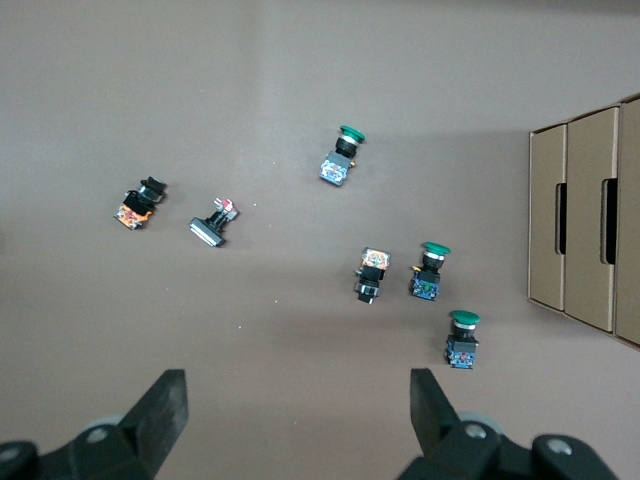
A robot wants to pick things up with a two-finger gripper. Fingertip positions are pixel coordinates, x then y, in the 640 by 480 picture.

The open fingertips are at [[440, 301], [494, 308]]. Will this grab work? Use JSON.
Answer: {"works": false, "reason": "slips"}

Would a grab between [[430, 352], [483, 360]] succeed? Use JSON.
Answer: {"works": true}

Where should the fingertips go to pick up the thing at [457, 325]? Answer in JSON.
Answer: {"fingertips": [[441, 335], [480, 341]]}

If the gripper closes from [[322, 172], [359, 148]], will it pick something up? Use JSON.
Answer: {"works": false, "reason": "too_narrow"}

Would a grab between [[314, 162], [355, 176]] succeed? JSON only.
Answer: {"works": true}

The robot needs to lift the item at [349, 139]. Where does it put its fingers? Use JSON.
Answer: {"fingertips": [[323, 148], [360, 167]]}

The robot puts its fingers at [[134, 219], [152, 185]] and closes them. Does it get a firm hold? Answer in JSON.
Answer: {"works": false, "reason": "too_narrow"}

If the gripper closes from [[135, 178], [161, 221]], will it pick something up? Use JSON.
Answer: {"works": true}

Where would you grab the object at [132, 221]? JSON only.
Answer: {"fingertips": [[123, 191], [165, 213]]}

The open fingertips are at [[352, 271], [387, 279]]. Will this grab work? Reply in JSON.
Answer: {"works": true}

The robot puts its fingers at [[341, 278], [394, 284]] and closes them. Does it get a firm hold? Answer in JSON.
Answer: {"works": true}

